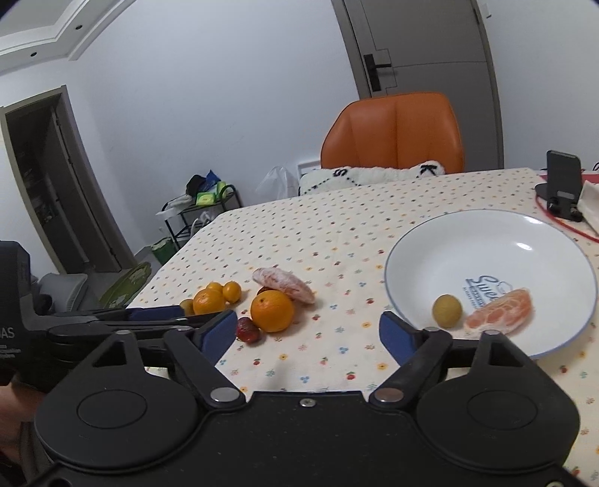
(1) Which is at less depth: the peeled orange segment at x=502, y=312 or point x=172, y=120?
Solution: The peeled orange segment at x=502, y=312.
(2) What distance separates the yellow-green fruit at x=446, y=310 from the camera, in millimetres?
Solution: About 200 millimetres.
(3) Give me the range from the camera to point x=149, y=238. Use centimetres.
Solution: About 251.4 centimetres.
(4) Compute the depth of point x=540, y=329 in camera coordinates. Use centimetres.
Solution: About 16.2 centimetres.
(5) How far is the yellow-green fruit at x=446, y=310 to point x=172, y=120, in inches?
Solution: About 87.4 inches.
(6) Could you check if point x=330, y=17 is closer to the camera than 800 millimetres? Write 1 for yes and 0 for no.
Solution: 0
